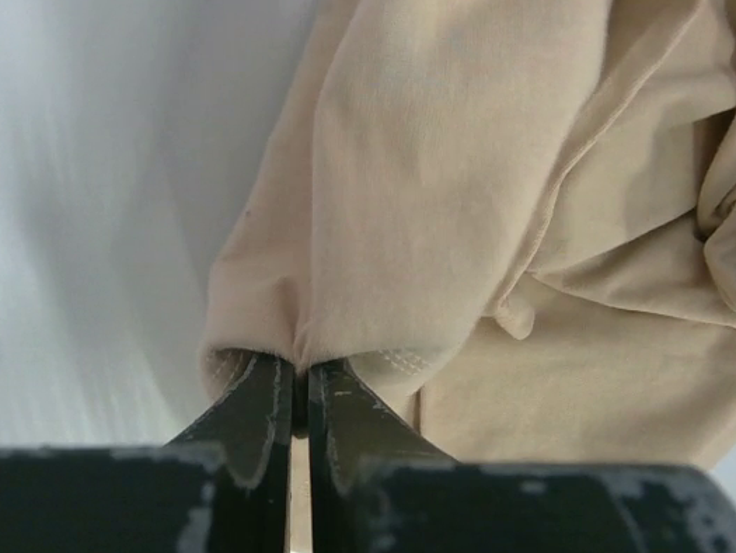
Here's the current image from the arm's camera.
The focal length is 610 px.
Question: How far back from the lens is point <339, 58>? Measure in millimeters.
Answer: 141

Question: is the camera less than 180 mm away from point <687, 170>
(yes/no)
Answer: no

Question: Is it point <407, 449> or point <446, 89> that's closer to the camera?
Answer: point <407, 449>

